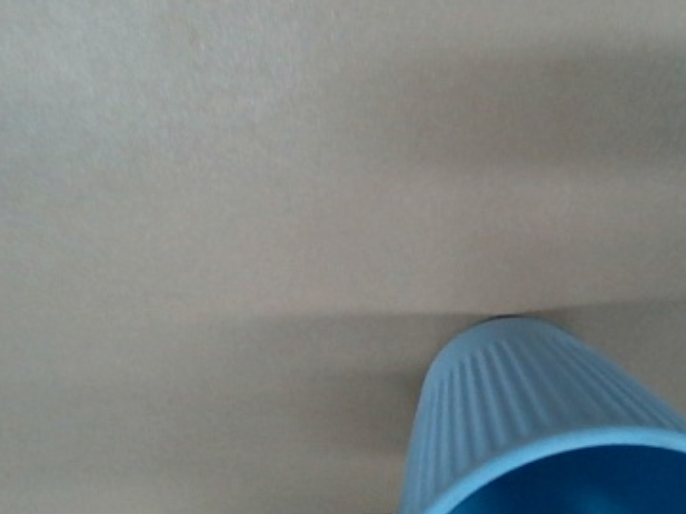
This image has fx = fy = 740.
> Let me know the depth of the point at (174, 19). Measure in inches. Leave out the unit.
8.5
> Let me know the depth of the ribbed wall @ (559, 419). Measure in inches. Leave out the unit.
5.1
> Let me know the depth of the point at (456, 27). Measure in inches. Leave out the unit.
8.2
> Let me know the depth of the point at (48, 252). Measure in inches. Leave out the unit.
9.3
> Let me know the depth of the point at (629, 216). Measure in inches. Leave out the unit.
8.4
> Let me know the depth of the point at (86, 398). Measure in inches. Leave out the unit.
9.7
